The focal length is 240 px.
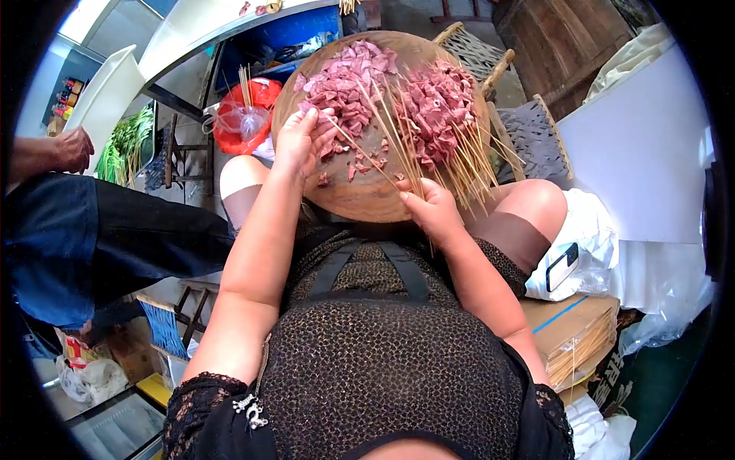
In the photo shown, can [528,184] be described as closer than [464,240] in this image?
No

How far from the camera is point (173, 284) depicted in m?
0.821

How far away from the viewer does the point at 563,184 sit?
0.511 metres

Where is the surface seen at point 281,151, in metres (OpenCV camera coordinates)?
(-0.122, -0.104, 0.323)

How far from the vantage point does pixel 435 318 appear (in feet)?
0.719

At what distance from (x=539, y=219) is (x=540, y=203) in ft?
0.090

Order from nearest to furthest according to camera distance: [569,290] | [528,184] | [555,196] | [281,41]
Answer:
[555,196] → [528,184] → [569,290] → [281,41]

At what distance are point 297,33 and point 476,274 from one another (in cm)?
111.6

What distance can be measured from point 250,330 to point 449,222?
0.974ft

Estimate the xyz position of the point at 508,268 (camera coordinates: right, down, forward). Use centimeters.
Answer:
(24.3, 7.7, 33.8)

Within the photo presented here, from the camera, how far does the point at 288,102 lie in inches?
18.40

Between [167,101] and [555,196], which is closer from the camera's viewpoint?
[555,196]

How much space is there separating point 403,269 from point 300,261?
18.5 cm

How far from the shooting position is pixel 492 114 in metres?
0.528

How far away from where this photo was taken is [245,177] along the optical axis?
38.3cm

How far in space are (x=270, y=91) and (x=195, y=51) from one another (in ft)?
0.911

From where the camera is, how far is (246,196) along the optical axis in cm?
39.0

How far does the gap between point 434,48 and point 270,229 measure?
529 millimetres

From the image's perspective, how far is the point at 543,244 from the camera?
31.6 centimetres

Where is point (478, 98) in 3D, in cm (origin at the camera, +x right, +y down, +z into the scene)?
(24.9, -26.8, 41.6)

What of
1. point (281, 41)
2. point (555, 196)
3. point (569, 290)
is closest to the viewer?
point (555, 196)

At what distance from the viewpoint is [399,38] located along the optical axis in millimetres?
438
